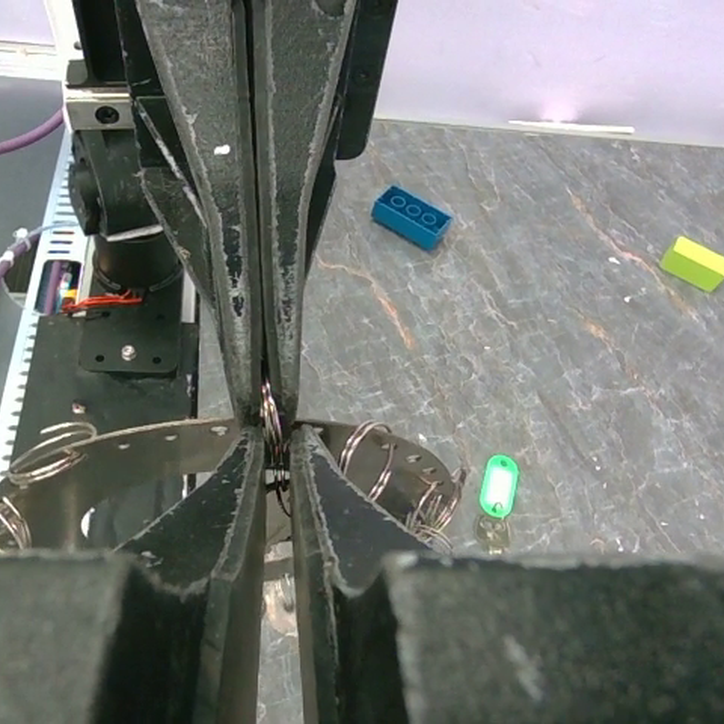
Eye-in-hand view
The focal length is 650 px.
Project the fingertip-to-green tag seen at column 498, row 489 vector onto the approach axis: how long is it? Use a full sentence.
To be level with the green tag seen at column 498, row 489, the gripper must still advance 5.3 in.
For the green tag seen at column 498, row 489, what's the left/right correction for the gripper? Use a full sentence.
Lining my fingers up with the green tag seen at column 498, row 489 takes a sideways move of 5.8 in right.
